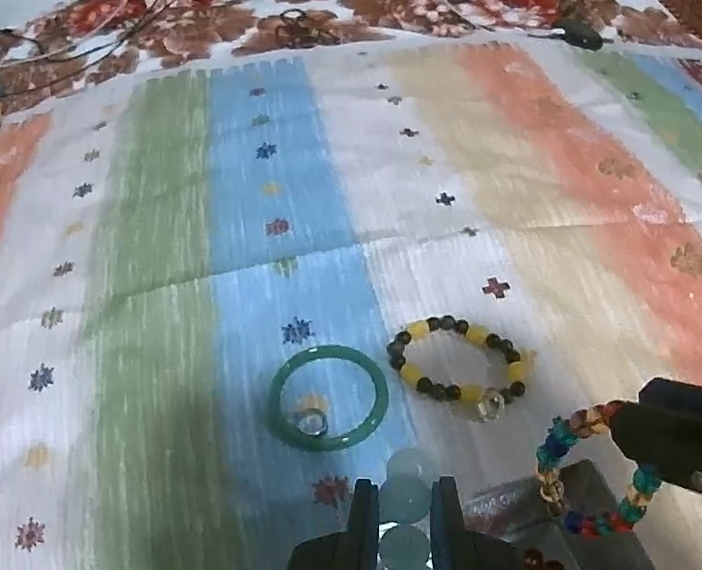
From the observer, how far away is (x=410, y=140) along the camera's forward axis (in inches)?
20.67

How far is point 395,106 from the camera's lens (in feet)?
1.887

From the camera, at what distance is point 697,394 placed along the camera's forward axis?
12.9 cm

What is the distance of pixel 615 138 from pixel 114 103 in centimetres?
59.3

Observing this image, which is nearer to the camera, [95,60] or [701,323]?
[701,323]

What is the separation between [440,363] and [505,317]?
0.061 meters

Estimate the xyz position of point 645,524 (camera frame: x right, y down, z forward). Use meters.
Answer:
(0.163, 0.130, 0.252)

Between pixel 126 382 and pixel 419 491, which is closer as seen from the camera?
pixel 419 491

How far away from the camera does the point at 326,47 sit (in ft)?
2.297

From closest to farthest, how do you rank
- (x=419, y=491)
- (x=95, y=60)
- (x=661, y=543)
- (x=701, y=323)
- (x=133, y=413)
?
(x=419, y=491) → (x=661, y=543) → (x=133, y=413) → (x=701, y=323) → (x=95, y=60)

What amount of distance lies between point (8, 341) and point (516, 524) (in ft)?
1.243

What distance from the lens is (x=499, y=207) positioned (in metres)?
0.447

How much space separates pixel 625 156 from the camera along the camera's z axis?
516 millimetres

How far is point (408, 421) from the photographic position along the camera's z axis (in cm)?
31.6

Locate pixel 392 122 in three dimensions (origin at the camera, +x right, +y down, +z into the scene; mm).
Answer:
(40, -168, 550)

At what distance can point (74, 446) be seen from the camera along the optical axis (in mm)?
305

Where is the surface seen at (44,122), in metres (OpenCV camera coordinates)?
(-0.397, -0.221, 0.611)

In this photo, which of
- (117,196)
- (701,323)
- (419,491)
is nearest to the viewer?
(419,491)

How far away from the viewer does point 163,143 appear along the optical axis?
1.787ft

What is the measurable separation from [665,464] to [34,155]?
0.663 metres

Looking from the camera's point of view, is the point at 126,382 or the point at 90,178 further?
the point at 90,178

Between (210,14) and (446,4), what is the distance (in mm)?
368

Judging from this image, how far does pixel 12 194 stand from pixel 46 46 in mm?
413
